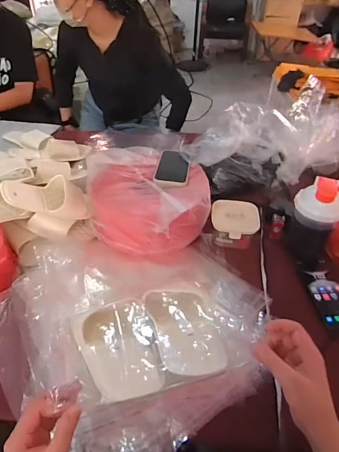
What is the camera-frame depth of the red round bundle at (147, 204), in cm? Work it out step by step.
Opposite edges: (89, 202), (211, 202)
Actual span parallel to the image plane ≈ 29.8 cm
Span in the image = 211 - 89 = 122 px
Focal length ≈ 320 px
Distance = focal length · actual span / span in the image = 320 · 29.8 / 122 = 78.2 cm
